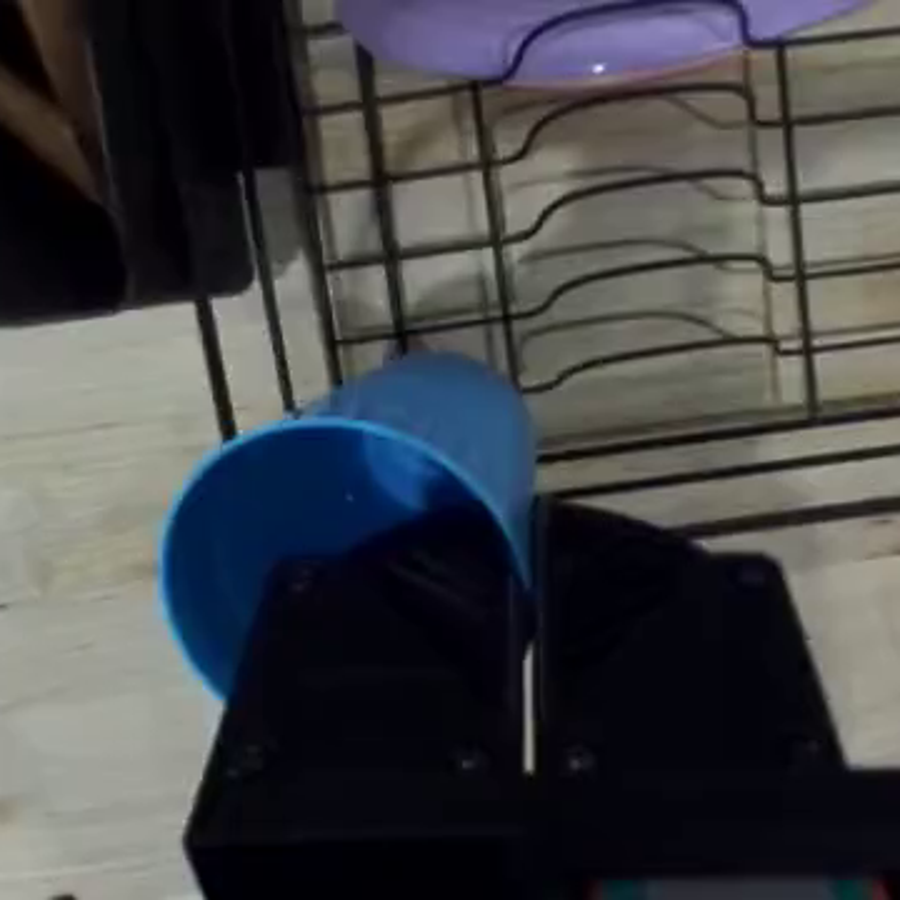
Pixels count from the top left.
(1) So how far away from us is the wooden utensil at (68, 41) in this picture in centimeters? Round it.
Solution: approximately 22 centimetres
